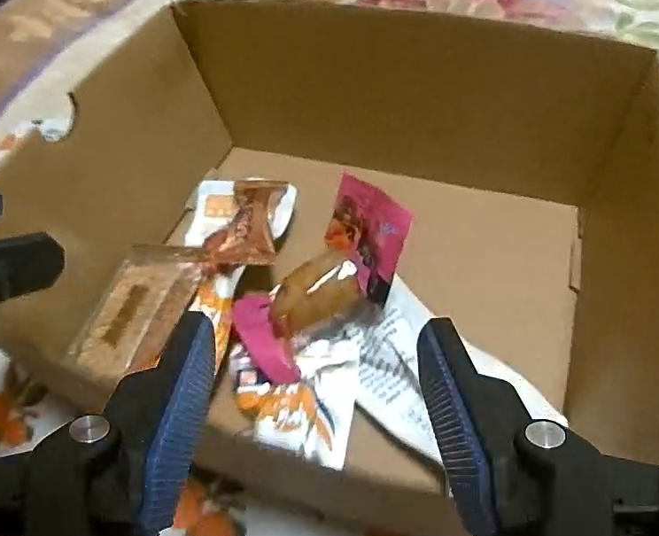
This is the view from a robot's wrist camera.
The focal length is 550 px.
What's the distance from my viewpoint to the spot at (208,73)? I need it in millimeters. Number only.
357
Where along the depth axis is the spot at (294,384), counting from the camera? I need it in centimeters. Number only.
26.8
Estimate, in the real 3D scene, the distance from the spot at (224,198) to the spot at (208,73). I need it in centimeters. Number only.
9.2
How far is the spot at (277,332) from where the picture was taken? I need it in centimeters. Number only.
27.7
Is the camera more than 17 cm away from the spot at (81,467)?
Nope.
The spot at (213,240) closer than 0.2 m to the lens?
Nope.
